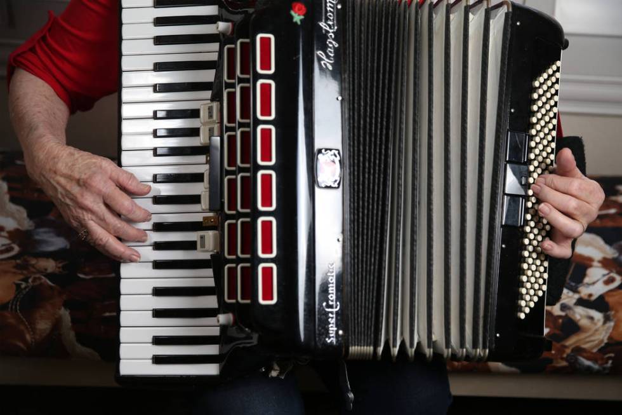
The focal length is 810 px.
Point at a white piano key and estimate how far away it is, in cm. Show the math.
Location: (164, 369)
Opposite edges: (119, 367), (219, 370)
Span in pixels = sqrt((219 - 119)**2 + (370 - 367)**2) = 100 px
Actual span ~ 13.2 cm
Depth = focal length * actual span / span in pixels = 810 * 13.2 / 100 = 106.9 cm
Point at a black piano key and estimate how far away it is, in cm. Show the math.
Location: (185, 359)
Opposite edges: (151, 360), (221, 359)
Span in pixels = sqrt((221 - 151)**2 + (360 - 359)**2) = 70 px
Actual span ~ 9.3 cm
Depth = focal length * actual span / span in pixels = 810 * 9.3 / 70 = 107.6 cm
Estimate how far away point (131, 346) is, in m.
1.06
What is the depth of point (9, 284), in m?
1.39
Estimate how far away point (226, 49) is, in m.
0.97
